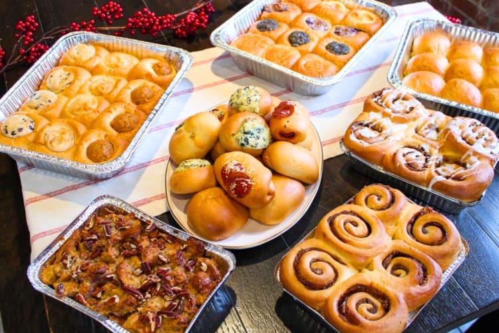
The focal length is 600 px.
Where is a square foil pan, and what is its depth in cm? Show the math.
Pixel: (407, 184)
Endpoints: (339, 144), (475, 204)
Span in the image = √((475 − 339)² + (204 − 144)²) = 149 px
Physical span ≈ 22.3 cm
Distance from the camera = focal length × physical span / span in the image = 600 × 22.3 / 149 = 89.8 cm
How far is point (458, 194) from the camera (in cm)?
85.6
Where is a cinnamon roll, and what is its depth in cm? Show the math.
Pixel: (354, 233)
Endpoints: (322, 218), (385, 248)
Span in the image = √((385 − 322)² + (248 − 218)²) = 70 px
Physical span ≈ 9.4 cm
Distance from the camera = focal length × physical span / span in the image = 600 × 9.4 / 70 = 80.6 cm
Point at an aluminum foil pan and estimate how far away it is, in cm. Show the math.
Pixel: (411, 314)
Endpoints: (293, 298), (462, 263)
Span in the image = √((462 − 293)² + (298 − 263)²) = 173 px
Physical span ≈ 22.8 cm
Distance from the camera = focal length × physical span / span in the image = 600 × 22.8 / 173 = 79.1 cm
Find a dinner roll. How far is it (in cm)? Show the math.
Pixel: (215, 214)
Endpoints: (187, 208), (246, 221)
Span in the image = √((246 − 187)² + (221 − 208)²) = 60 px
Physical span ≈ 8.5 cm
Distance from the camera = focal length × physical span / span in the image = 600 × 8.5 / 60 = 85.0 cm
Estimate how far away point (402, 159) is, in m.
0.891
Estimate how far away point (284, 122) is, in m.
0.883
